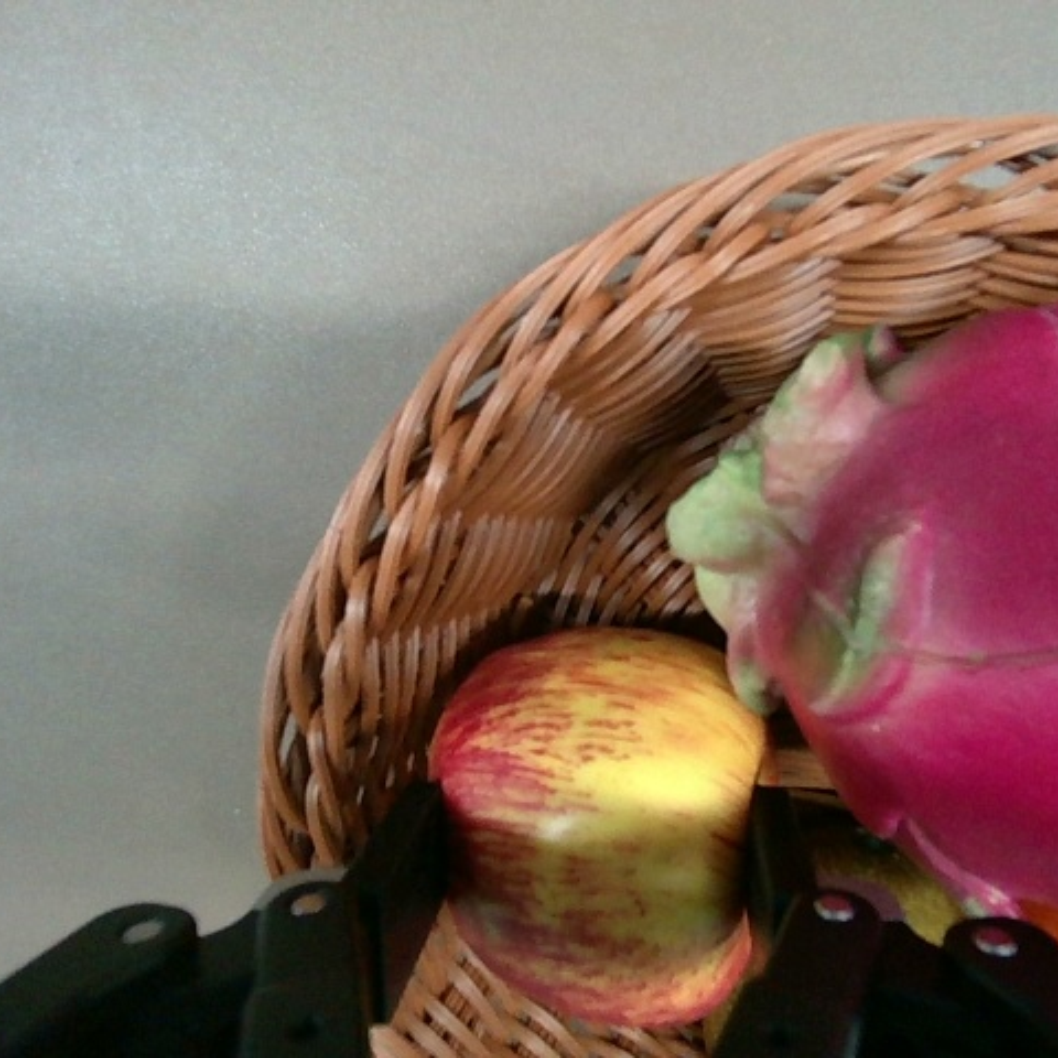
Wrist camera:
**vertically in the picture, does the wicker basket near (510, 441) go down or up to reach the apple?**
down

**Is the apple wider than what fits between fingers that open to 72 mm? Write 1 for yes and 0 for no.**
0

